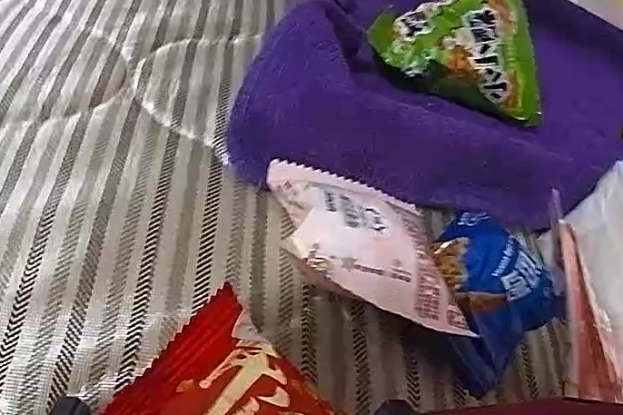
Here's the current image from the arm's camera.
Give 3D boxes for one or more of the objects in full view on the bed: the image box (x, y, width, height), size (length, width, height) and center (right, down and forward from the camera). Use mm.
- light pink snack packet: [267, 160, 206, 176], [69, 43, 29], [10, 11, 160] mm

